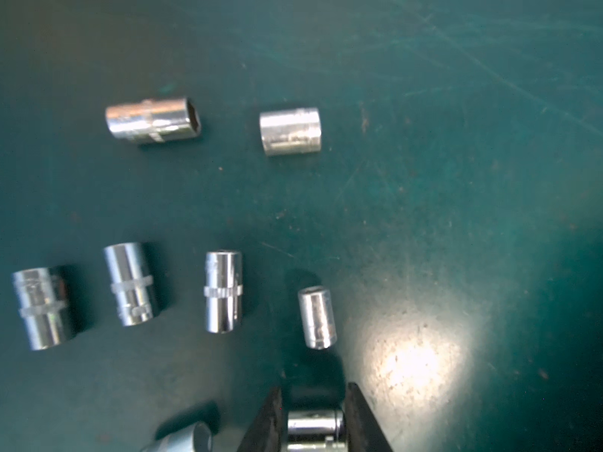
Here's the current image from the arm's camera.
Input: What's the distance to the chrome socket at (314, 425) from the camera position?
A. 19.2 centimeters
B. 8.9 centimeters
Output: B.
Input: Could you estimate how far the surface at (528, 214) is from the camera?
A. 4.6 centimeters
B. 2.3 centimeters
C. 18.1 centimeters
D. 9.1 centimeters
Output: D.
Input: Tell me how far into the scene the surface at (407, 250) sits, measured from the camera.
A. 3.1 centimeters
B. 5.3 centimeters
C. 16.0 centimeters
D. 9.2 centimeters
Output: D.
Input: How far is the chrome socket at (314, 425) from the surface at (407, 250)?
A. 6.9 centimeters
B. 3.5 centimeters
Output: A.
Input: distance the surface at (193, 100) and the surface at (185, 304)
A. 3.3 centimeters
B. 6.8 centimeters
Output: B.
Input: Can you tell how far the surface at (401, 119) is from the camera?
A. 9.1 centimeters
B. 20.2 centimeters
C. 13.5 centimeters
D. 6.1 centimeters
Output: A.
